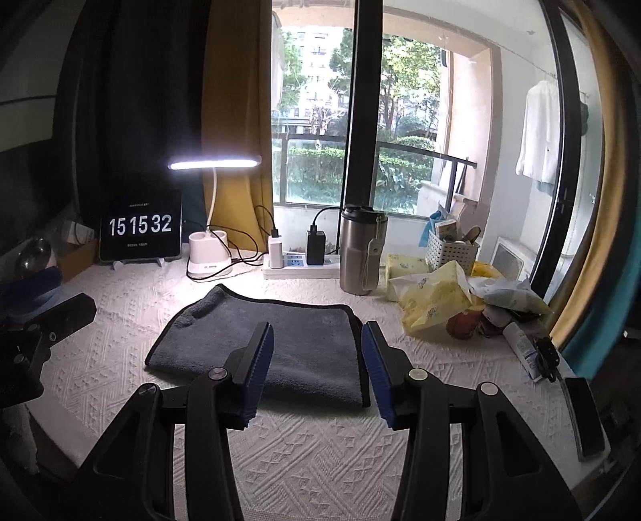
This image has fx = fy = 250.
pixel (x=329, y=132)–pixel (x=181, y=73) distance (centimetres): 43.7
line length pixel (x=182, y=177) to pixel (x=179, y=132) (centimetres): 11.5
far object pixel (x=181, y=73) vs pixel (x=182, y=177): pixel (x=182, y=177)
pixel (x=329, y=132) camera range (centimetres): 63.6
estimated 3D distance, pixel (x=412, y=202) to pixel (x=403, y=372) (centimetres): 239.5
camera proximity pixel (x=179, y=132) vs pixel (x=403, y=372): pixel (x=403, y=372)
